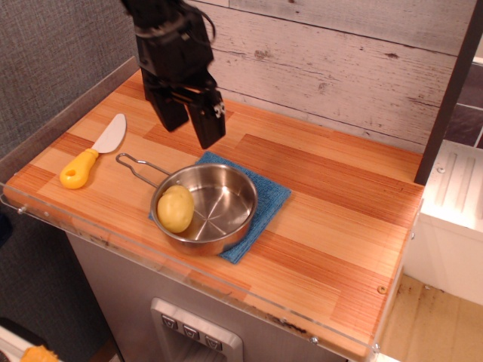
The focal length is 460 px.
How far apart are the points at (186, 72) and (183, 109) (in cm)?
7.2
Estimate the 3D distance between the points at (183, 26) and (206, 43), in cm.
2.9
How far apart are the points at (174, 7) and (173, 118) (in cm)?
11.5
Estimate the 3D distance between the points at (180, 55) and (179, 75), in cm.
1.7
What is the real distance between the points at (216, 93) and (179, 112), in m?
0.080
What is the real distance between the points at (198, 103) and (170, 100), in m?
0.073
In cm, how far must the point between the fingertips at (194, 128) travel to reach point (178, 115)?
2.7
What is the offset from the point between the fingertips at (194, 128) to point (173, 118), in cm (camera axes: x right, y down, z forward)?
-2.1, -1.1, 1.3
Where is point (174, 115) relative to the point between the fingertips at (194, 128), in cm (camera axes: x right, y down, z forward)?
-2.1, -1.4, 1.2
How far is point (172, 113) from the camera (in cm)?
45.0
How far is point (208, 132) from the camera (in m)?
0.402
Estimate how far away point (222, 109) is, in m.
0.387
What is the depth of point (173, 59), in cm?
37.7
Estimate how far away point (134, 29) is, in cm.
36.8
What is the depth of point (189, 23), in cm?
37.4
